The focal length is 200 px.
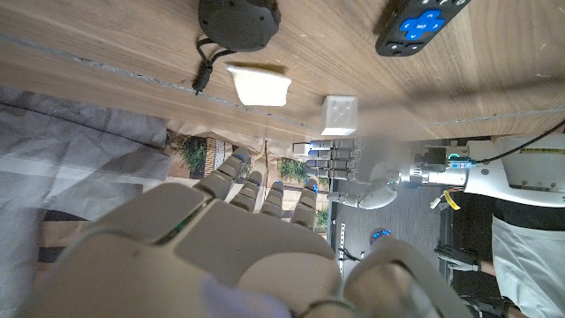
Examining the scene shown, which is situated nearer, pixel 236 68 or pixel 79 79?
pixel 236 68

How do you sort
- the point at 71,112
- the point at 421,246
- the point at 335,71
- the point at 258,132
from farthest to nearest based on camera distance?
the point at 421,246 > the point at 258,132 > the point at 71,112 > the point at 335,71

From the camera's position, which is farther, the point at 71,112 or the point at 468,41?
the point at 71,112

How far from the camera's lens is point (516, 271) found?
104.8cm

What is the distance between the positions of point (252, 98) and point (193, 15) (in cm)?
13.3

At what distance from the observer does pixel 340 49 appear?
214 mm

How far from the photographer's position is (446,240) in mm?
1701

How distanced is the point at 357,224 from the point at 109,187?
218.1cm

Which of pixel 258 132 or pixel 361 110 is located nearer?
pixel 361 110

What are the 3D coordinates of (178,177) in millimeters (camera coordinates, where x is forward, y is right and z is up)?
(566, -307, -29)

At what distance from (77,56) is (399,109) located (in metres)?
0.514

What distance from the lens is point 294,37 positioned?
7.84 inches

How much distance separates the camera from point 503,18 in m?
0.164

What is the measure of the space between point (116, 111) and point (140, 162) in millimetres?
128

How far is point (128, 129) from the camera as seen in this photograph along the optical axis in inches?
20.18

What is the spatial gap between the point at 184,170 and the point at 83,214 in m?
0.229

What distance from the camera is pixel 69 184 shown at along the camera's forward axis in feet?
1.484

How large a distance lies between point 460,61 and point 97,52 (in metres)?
0.433

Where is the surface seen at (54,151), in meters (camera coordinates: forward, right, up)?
(0.428, -0.502, 0.029)

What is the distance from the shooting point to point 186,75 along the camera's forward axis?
29.3cm

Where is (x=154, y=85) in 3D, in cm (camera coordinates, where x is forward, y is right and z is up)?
(33.4, -22.2, 12.7)

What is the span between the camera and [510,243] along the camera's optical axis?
3.443 ft

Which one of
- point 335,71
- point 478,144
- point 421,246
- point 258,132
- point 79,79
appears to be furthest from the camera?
point 421,246
